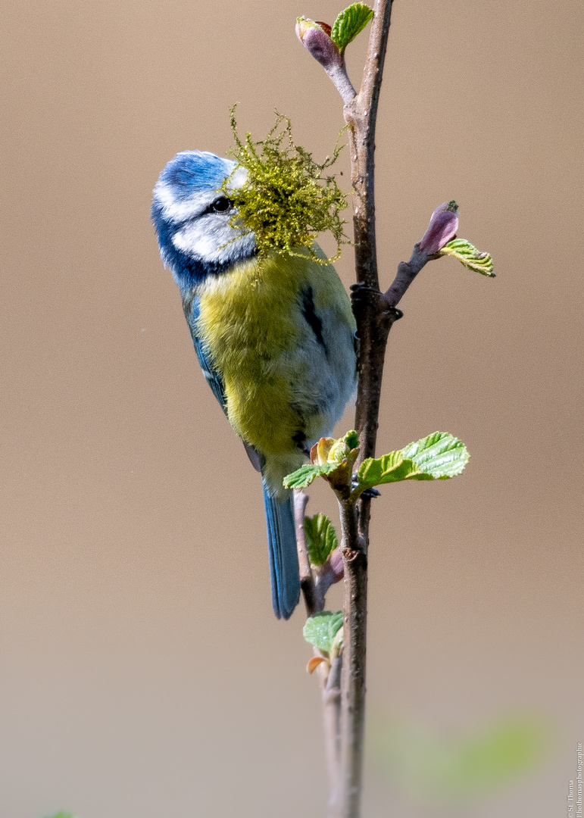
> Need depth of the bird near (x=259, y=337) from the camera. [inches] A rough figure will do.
11 in
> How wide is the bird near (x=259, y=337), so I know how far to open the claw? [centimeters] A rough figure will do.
4 cm
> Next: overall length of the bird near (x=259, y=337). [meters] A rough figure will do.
0.11 m
